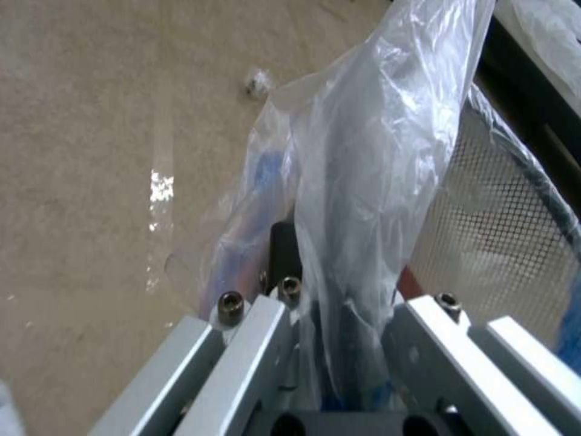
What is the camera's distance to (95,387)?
1.332 feet

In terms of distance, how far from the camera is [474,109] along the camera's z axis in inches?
6.44

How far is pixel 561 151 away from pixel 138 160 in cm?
278.5

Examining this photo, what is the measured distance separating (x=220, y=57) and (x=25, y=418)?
0.787m

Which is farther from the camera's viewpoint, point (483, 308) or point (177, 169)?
point (177, 169)

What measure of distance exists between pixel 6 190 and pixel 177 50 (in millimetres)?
497

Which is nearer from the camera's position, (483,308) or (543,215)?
(543,215)

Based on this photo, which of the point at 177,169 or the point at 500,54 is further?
the point at 500,54

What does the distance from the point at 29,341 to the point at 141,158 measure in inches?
12.13

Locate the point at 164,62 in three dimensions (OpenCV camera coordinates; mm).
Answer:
(-334, -308, 777)

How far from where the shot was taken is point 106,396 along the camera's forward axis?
0.408 metres

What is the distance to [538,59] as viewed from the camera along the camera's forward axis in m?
2.284

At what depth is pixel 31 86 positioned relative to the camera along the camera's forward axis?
1.848ft

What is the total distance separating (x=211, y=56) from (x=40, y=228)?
1.923ft

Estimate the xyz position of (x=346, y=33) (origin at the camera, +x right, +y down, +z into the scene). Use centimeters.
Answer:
(29.1, -72.2, 153.6)

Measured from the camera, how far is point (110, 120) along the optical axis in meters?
0.615

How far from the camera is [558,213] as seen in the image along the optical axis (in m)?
0.171

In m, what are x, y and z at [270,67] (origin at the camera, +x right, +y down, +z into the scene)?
(-0.069, -0.388, 1.016)

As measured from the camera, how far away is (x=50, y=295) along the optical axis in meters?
0.429

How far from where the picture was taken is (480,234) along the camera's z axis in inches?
7.59

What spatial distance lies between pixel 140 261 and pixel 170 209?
0.345 feet

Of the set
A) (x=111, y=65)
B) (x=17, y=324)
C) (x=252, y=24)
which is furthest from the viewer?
(x=252, y=24)

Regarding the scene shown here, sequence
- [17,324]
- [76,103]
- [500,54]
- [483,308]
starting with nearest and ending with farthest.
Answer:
[483,308], [17,324], [76,103], [500,54]
